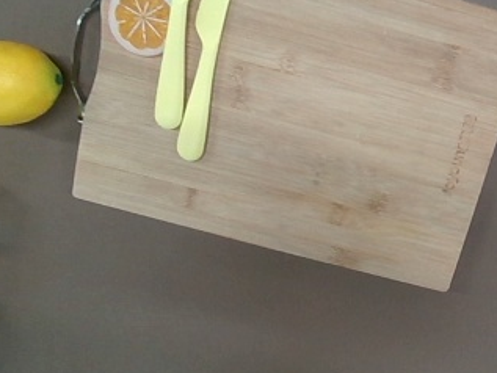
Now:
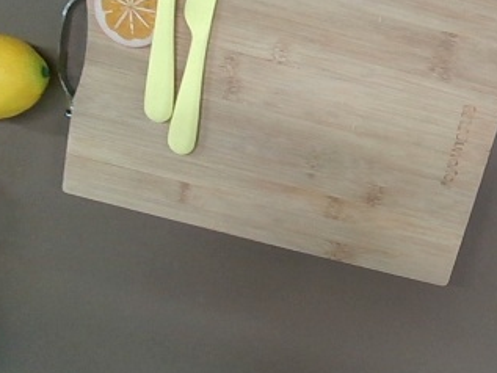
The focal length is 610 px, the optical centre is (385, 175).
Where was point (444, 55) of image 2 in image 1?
[446, 66]
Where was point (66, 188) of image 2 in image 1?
[76, 193]
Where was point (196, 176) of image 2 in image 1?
[204, 182]
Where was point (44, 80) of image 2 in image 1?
[58, 87]
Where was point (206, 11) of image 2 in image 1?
[216, 22]
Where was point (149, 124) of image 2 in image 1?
[159, 131]
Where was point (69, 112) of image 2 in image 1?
[81, 118]
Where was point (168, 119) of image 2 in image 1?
[177, 127]
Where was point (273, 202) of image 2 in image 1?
[279, 209]
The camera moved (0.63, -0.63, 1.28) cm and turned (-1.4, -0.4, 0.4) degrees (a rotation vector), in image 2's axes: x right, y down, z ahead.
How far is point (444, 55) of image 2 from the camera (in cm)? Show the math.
Match in image 1: (446, 66)
Lens distortion: small
Without the rotation = (446, 66) rotated by (1.4, 0.4, -0.4) degrees = (450, 50)
Parallax in x = 450 - 444 = 6 px, too small to triangulate
Depth: about 46.5 cm
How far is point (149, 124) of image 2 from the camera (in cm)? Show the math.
Match in image 1: (159, 131)
Lens distortion: small
Without the rotation = (159, 131) rotated by (1.4, 0.4, -0.4) degrees = (163, 118)
Parallax in x = 163 - 149 = 14 px
Pixels from centre = 163 - 385 = -222 px
Depth = (focal length * move right - pixels from centre * move ahead) / parallax = (610 * 0.63 - (-222) * 1.28) / 14 = (384.3 - (-284.16)) / 14 = 668.46 / 14 = 47.7 cm
